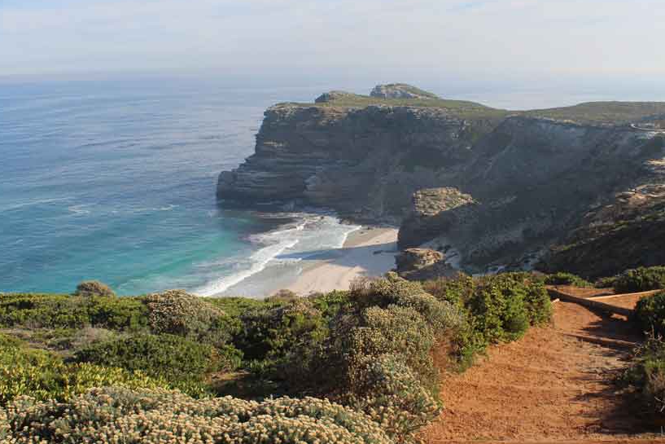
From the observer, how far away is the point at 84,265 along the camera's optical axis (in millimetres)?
43215

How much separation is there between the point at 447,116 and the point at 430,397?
6658 cm

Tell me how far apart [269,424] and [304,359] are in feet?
10.4

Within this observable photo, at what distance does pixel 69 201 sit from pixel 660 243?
5704 cm

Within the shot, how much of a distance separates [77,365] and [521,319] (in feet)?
26.6

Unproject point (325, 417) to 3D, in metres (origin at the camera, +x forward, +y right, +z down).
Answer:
(5.03, -0.07, 1.74)

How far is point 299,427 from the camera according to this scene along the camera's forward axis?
4.59 meters

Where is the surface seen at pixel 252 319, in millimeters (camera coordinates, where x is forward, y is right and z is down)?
(12833, -1834, 2232)

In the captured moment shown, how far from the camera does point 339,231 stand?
5739 centimetres

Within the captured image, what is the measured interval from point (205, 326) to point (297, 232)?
4444 cm

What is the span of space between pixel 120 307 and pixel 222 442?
11003 millimetres

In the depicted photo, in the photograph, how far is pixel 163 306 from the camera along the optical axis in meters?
13.6

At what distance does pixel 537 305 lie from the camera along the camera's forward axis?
12357mm

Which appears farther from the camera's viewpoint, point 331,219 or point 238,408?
point 331,219

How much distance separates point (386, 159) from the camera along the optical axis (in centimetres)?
6952

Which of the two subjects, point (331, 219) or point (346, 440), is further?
point (331, 219)

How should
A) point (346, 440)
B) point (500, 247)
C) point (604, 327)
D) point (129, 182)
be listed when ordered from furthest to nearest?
point (129, 182) > point (500, 247) > point (604, 327) > point (346, 440)

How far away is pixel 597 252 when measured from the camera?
24.5 m

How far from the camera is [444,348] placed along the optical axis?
29.1 ft

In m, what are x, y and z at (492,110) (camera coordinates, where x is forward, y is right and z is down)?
(76.61, 22.27, -15.54)

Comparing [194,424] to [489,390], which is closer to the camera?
[194,424]

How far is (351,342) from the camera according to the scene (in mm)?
7304

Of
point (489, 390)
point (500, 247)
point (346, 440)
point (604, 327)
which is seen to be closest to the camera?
point (346, 440)
